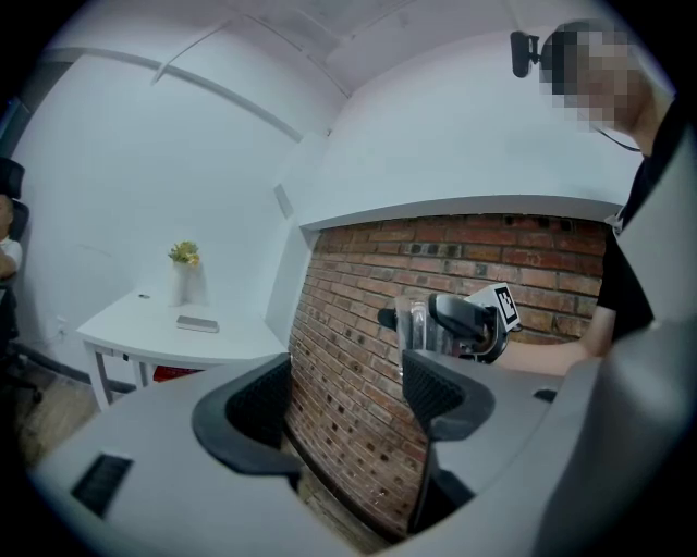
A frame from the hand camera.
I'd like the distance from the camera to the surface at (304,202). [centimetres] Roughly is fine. 103 cm
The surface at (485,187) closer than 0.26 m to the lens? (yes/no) no
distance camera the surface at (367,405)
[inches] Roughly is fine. 22 in
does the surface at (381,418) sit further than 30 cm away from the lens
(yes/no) yes
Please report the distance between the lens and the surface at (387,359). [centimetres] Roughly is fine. 57 cm
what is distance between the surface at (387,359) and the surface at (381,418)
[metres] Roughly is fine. 0.24 m
